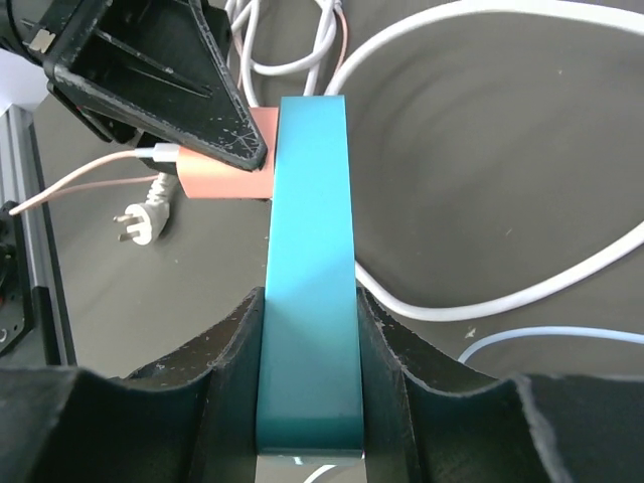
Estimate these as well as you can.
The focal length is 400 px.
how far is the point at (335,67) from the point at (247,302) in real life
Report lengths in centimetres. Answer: That's roughly 23.3 centimetres.
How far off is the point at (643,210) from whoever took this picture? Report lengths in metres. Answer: About 0.182 metres.
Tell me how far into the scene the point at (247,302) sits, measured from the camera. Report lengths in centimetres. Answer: Estimated at 12.5 centimetres.
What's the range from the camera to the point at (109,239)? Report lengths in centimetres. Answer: Somewhere near 37.6 centimetres.
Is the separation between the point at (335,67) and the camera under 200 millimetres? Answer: nope
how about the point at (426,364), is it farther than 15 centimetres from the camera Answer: nope
